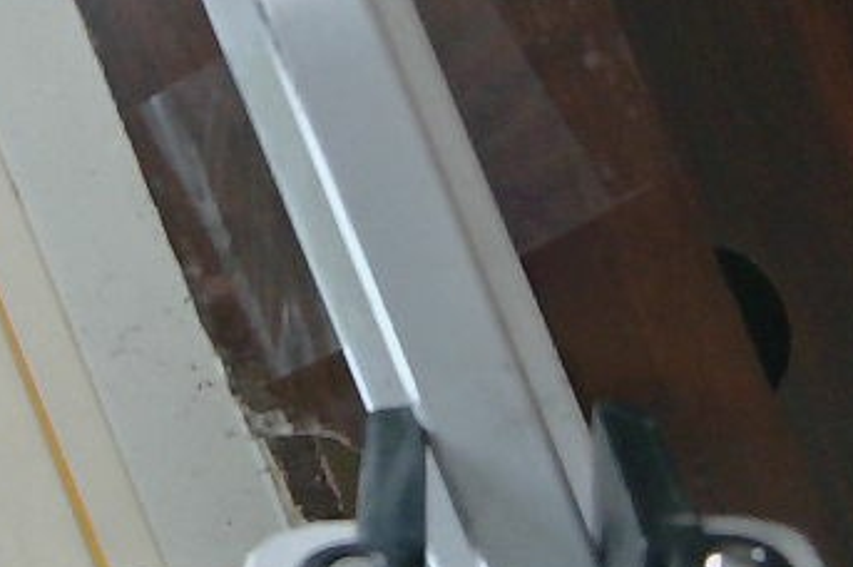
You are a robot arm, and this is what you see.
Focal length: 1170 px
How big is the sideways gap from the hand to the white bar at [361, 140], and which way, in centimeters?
Best guess: 2.0 cm to the left.

